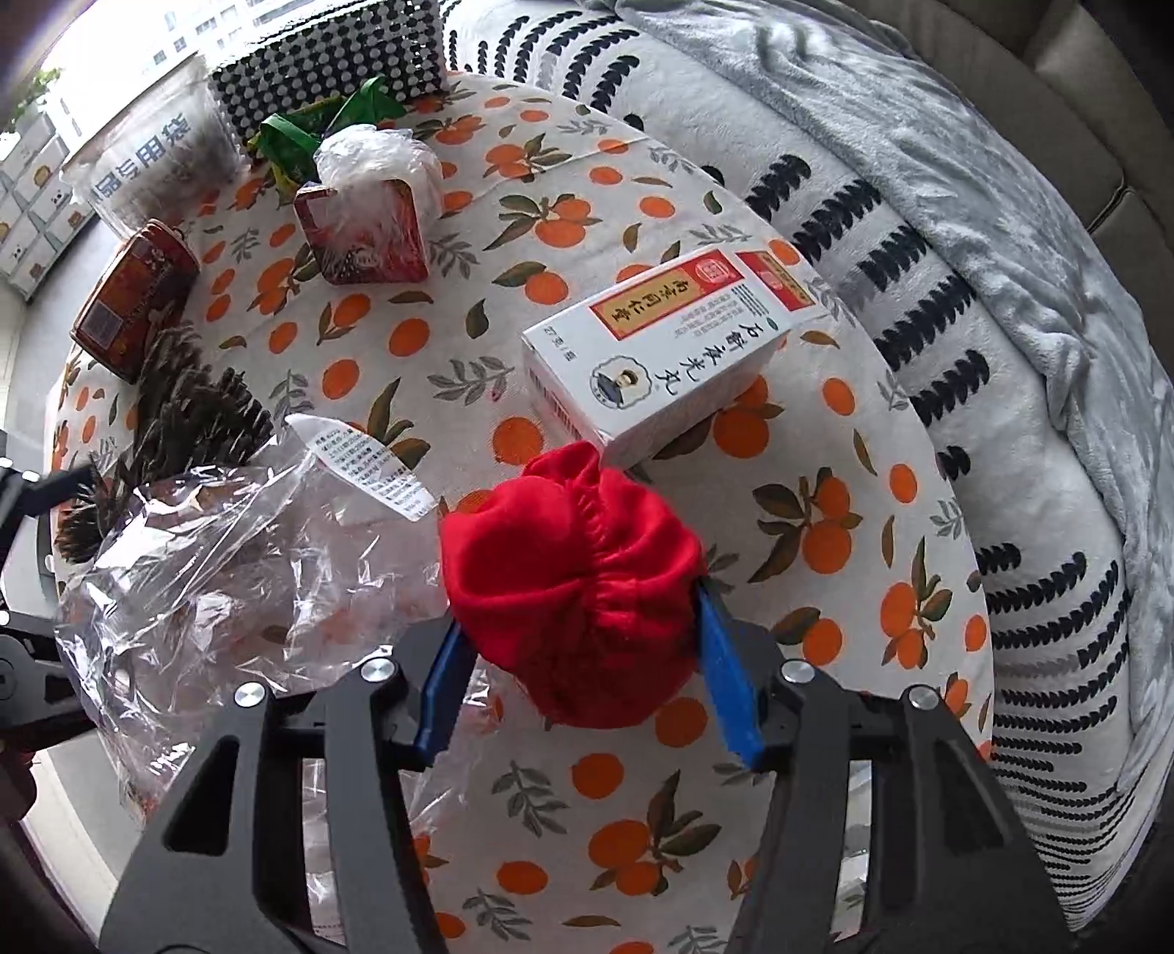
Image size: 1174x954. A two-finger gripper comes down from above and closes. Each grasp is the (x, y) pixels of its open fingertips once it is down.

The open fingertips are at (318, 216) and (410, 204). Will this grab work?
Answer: No

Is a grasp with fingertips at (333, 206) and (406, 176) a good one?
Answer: No

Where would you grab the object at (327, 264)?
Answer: [[287, 233], [455, 157]]

